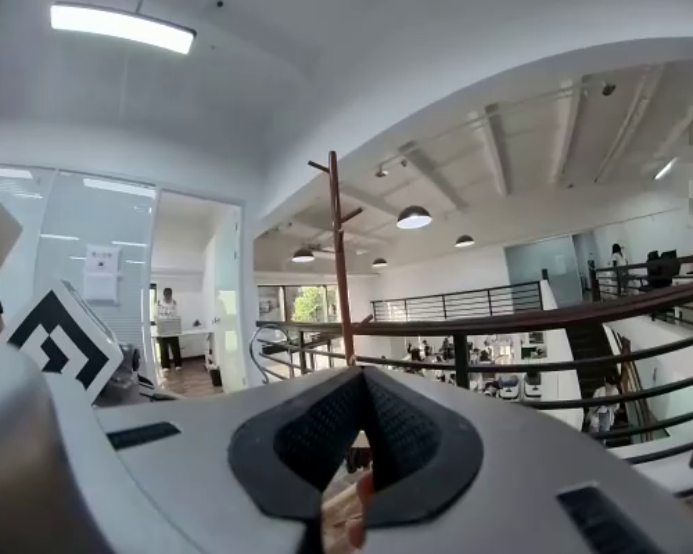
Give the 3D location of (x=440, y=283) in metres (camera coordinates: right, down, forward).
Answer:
(3.007, 0.226, 6.338)

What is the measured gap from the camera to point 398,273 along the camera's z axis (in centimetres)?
740.6

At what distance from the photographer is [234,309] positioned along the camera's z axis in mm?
2274

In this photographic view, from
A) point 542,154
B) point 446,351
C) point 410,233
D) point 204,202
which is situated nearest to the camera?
point 204,202

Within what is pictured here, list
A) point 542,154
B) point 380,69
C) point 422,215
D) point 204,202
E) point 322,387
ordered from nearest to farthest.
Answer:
point 322,387 → point 380,69 → point 204,202 → point 422,215 → point 542,154

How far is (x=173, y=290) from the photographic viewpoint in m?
3.570

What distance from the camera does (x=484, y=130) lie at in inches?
106.56

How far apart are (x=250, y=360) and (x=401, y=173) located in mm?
4230

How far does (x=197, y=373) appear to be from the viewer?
11.024 ft

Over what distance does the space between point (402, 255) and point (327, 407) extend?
7.389m

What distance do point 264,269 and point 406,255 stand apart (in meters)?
4.622

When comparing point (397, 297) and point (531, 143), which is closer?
point (531, 143)

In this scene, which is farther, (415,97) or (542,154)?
(542,154)

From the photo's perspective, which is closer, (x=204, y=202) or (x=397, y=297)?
(x=204, y=202)

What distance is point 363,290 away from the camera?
796.3cm

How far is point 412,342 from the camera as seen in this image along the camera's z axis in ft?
22.901

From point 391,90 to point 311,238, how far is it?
5153mm

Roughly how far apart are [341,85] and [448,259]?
19.114 ft

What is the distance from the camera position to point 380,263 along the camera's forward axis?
7201 millimetres

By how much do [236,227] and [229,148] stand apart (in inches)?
40.09

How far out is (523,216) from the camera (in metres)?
4.484

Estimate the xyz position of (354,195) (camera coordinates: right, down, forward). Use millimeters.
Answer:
(153, -1797, 4420)

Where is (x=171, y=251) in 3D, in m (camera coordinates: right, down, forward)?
(-3.496, -0.455, 3.524)
